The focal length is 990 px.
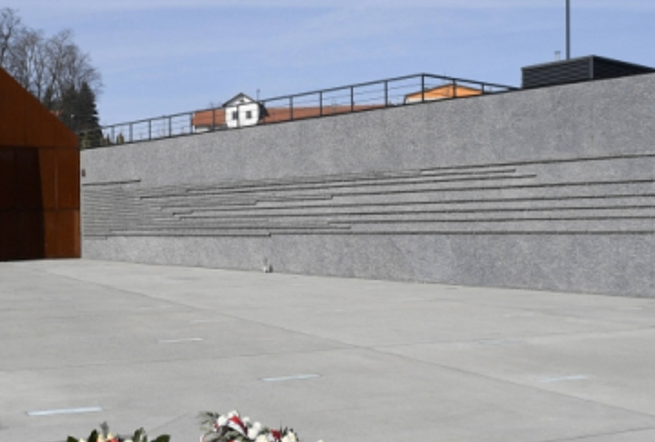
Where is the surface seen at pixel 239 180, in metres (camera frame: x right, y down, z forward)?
(-2.70, -1.22, 30.06)

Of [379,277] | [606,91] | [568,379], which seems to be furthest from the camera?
[379,277]

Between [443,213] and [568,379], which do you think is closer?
[568,379]

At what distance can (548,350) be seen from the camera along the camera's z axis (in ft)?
39.6

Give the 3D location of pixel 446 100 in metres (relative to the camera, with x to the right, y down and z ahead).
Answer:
(2.74, -2.80, 23.62)

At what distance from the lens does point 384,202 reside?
82.1ft

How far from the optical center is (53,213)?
36.1m

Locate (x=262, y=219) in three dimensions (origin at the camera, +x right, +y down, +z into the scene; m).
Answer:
(-1.91, -0.05, 29.09)

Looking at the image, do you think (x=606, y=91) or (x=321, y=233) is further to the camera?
(x=321, y=233)

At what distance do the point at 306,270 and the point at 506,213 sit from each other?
7.09 m

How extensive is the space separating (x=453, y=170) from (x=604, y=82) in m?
4.21

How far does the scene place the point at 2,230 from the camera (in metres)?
34.3

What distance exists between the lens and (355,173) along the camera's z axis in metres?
26.0

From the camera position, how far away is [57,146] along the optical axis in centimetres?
3600

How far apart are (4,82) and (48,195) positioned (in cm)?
440

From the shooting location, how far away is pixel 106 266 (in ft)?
104

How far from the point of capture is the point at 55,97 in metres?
70.0

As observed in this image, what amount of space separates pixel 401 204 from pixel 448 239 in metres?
1.78

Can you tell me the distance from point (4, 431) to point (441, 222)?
17454mm

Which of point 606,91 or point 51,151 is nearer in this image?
point 606,91

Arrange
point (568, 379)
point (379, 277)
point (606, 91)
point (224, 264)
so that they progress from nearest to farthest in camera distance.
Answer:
point (568, 379), point (606, 91), point (379, 277), point (224, 264)

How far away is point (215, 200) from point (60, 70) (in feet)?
139

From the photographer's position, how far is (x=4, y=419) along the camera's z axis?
7.75m
